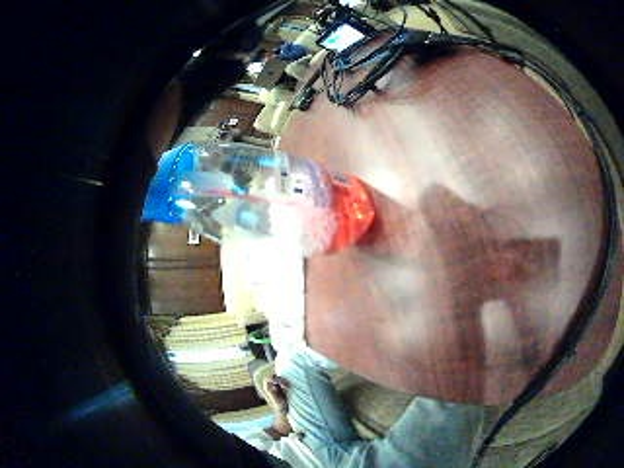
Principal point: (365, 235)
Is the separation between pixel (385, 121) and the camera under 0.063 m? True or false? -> false
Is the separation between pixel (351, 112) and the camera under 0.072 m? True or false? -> false
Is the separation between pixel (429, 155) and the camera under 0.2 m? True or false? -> true
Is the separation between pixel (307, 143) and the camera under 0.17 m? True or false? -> false
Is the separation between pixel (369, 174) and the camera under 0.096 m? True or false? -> false
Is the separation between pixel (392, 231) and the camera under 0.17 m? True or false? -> true
